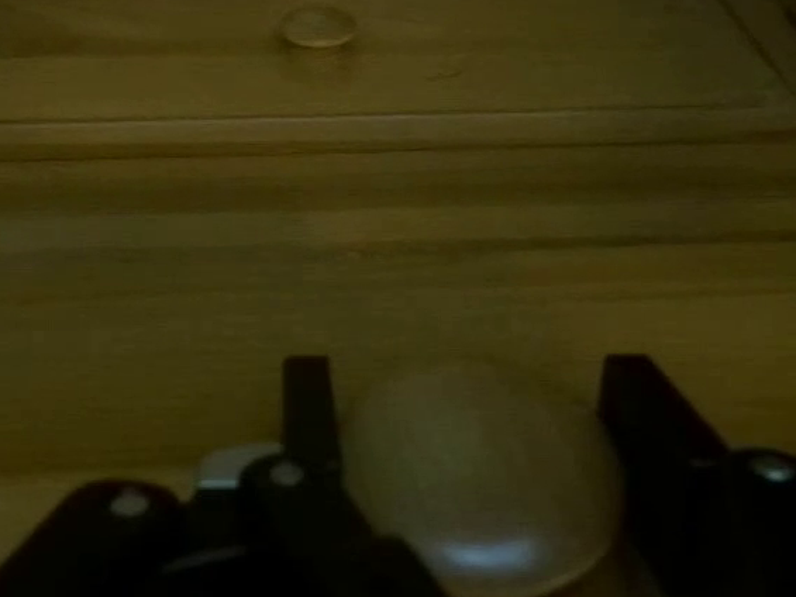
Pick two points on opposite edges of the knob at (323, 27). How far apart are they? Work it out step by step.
Real size: about 4.5 cm
Edges: (279, 27), (357, 27)
Size in pixels = 357 - 279 = 78 px
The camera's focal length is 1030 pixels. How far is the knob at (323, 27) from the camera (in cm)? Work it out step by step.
Depth = focal length * real size / size in pixels = 1030 * 4.5 / 78 = 59.4 cm
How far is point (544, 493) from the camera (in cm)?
16.0
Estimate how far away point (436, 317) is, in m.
0.206
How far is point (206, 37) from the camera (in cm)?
60.5
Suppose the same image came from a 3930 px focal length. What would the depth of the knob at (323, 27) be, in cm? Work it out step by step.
Depth = focal length * real size / size in pixels = 3930 * 4.5 / 78 = 226.7 cm
